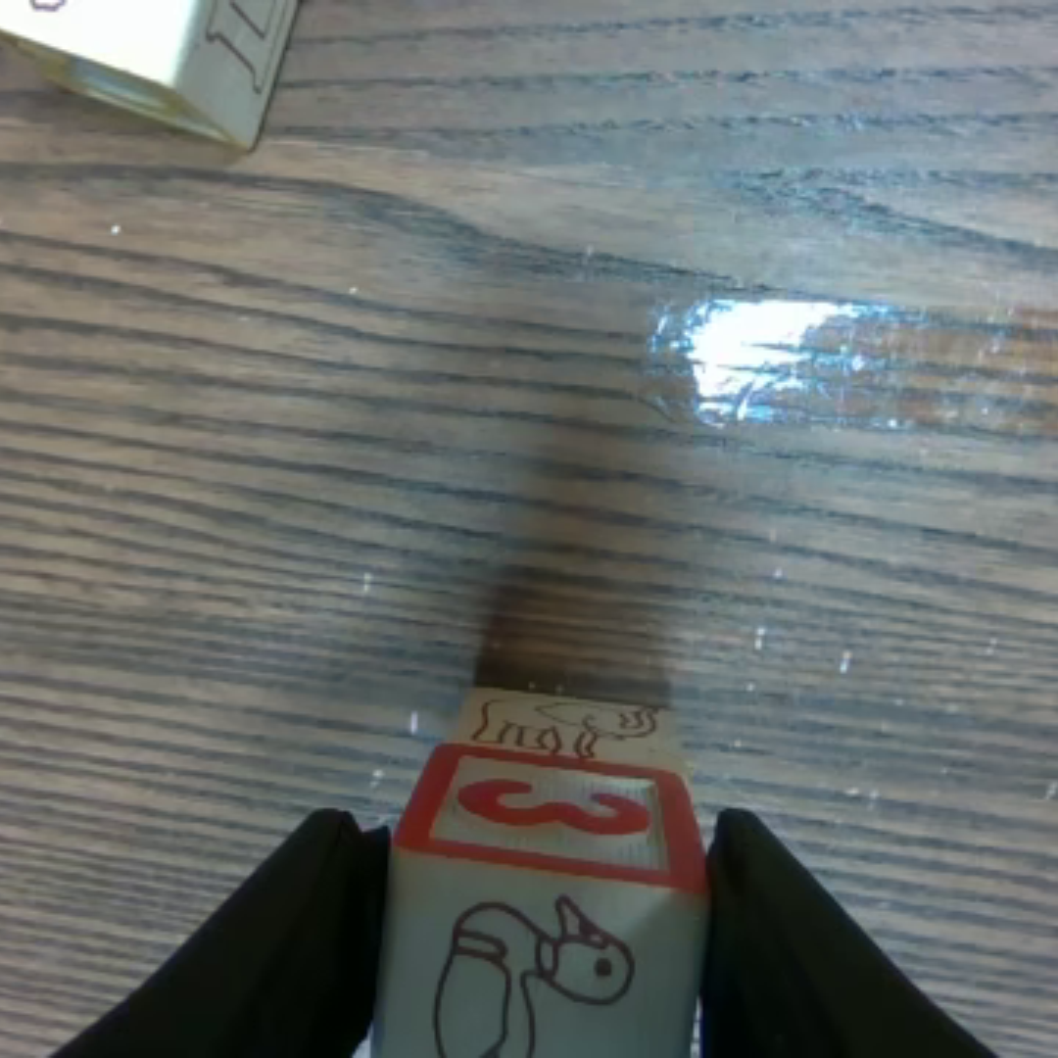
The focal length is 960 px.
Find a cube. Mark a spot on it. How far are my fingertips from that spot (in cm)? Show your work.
Where the fingertips would meet: at (499, 868), depth ≈ 9.5 cm
Cube: at (548, 877), depth ≈ 8.5 cm
Forward = object depth - fingertip depth = 8.5 - 9.5 = -1.0 cm
Right of the fingertips ≈ 0.4 cm
Down from the fingertips ≈ -0.3 cm
Total distance = sqrt(forward^2 + right^2 + down^2) = sqrt((-1.0)^2 + 0.4^2 + (-0.3)^2) = 1.1 cm
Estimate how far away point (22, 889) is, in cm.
15.7
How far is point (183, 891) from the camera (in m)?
0.154
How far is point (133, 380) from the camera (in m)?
0.146
